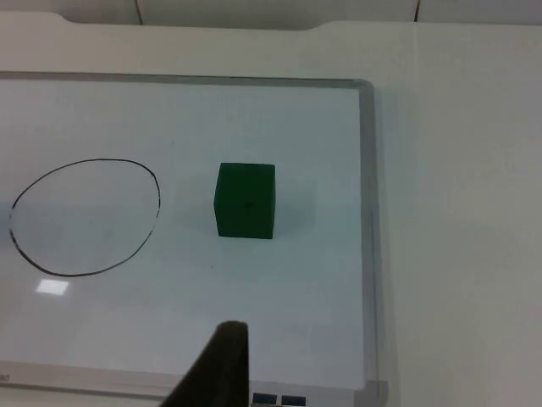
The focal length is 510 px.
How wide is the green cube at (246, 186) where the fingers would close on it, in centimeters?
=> 5.0 cm, roughly.
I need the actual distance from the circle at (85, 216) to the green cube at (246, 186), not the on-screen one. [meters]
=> They're about 0.166 m apart.
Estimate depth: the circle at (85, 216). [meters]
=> Around 0.491 m.
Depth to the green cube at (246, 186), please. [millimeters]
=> 434 mm.
